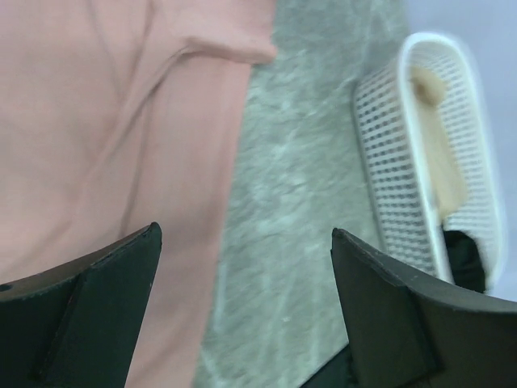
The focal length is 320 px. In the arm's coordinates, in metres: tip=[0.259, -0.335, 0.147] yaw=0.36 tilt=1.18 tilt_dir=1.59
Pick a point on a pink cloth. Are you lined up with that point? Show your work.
Pink cloth: pixel (123, 92)
Spot straight below the gripper: (146, 239)
Error right in the picture: about -0.029 m
Error up in the picture: about 0.114 m
Picture right, in the arm's axes = (cos(yaw), sin(yaw)) = (cos(0.36), sin(0.36)) = (0.936, 0.352)
Picture up, in the arm's axes = (-sin(yaw), cos(yaw)) = (-0.352, 0.936)
Move = error right * picture right + error up * picture up = -0.029 * (0.936, 0.352) + 0.114 * (-0.352, 0.936) = (-0.067, 0.096) m
Goal = tip + move = (0.259, -0.335) + (-0.067, 0.096) = (0.192, -0.239) m
Length of the move = sqrt((-0.067)^2 + 0.096^2) = 0.117 m
Lined up (within 0.02 m)? 0.117 >= 0.02, so no
